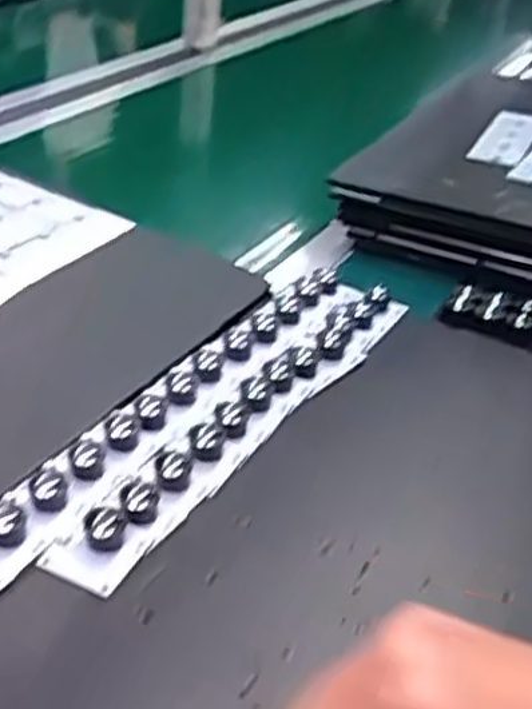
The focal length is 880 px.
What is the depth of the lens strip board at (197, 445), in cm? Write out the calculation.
Edges: (62, 580), (379, 288)
Actual span: about 27.8 cm
Span in the image = sqrt((379 - 62)^2 + (580 - 288)^2) = 431 px
Depth = focal length * actual span / span in the image = 880 * 27.8 / 431 = 56.8 cm
